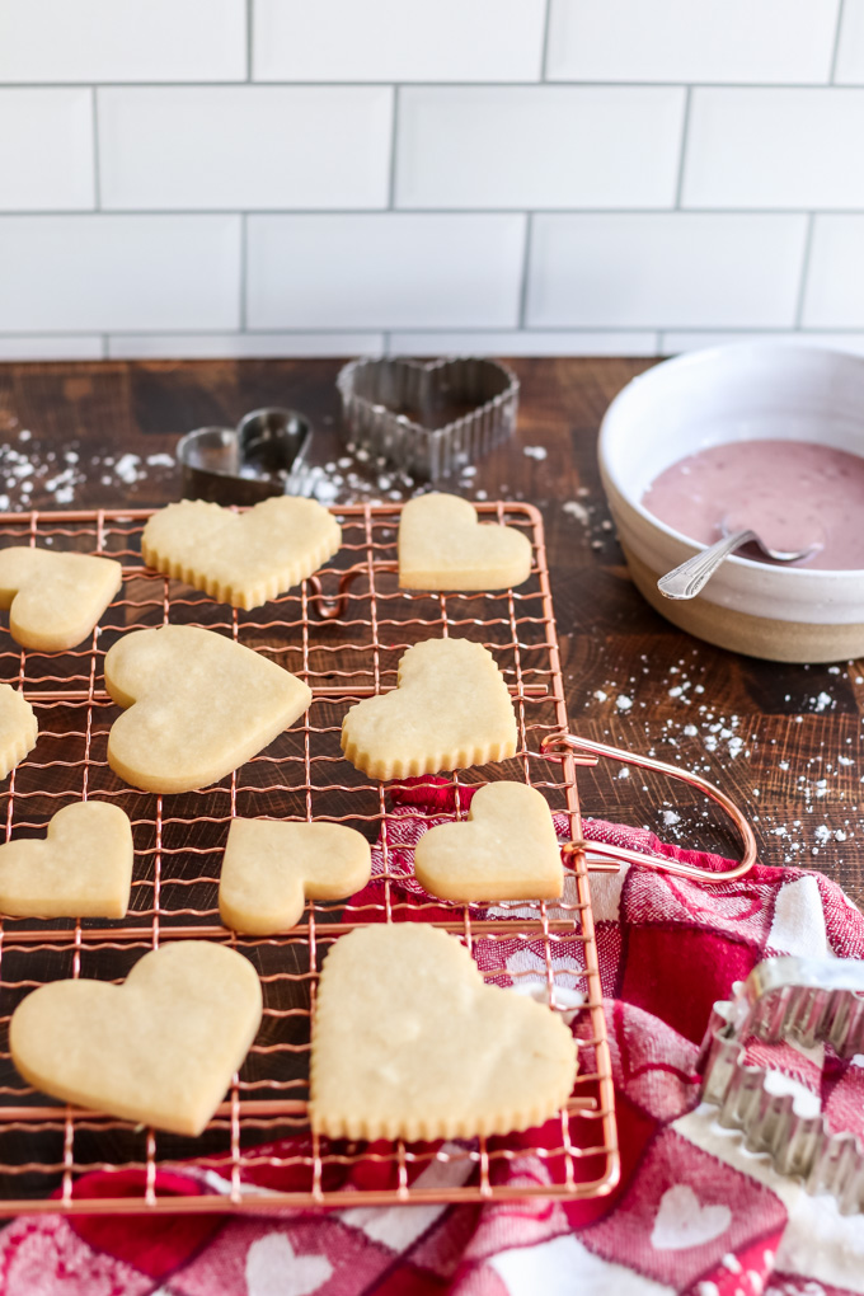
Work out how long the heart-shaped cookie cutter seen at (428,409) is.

8.0 cm

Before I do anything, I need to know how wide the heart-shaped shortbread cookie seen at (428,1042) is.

8.0 cm

